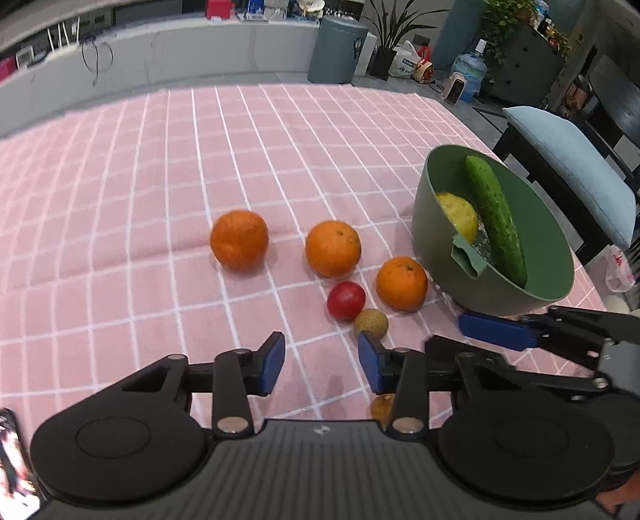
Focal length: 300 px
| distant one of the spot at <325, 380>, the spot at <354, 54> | the spot at <354, 54> |
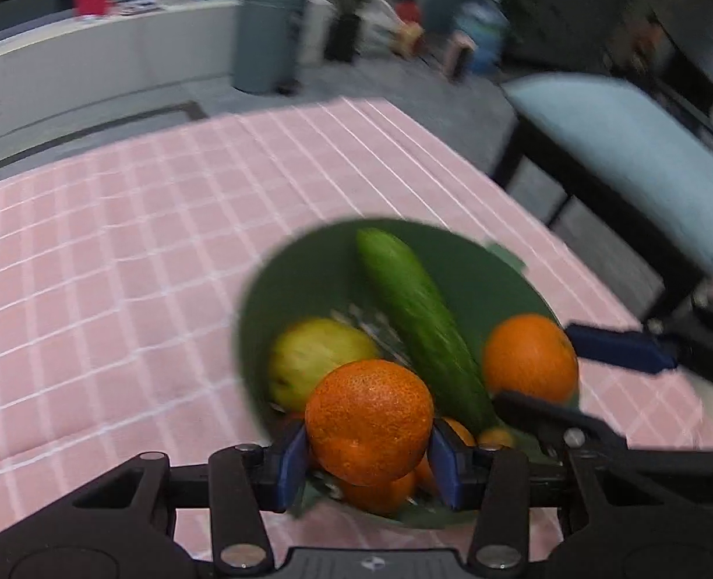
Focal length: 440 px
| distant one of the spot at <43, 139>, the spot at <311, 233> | the spot at <43, 139> |
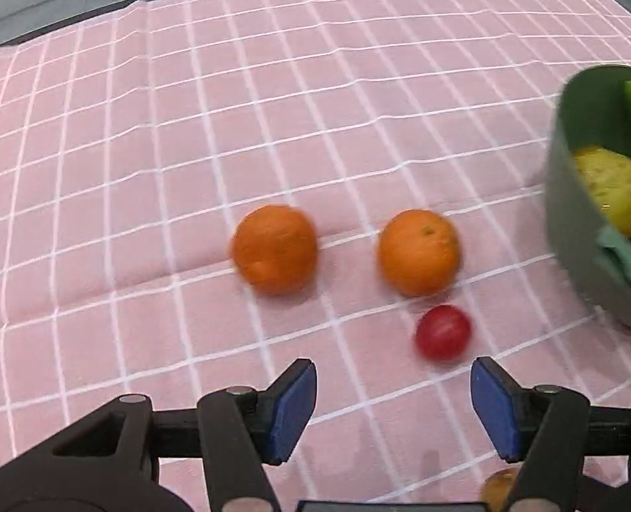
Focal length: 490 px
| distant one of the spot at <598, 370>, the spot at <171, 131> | the spot at <171, 131> |
